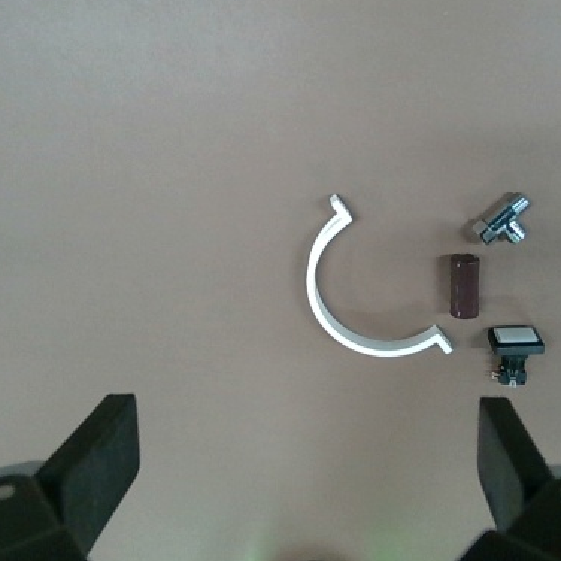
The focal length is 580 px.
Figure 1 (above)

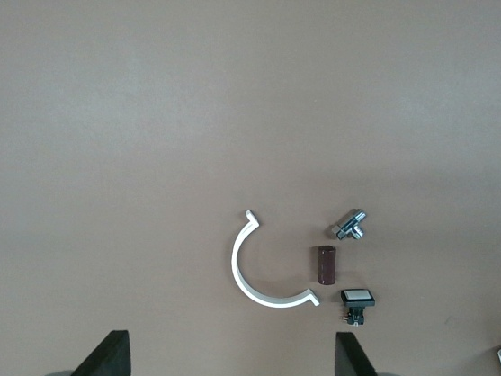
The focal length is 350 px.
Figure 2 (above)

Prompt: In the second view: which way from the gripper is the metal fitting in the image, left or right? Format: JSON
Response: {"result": "right"}

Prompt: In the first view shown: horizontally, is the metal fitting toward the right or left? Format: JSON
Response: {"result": "right"}

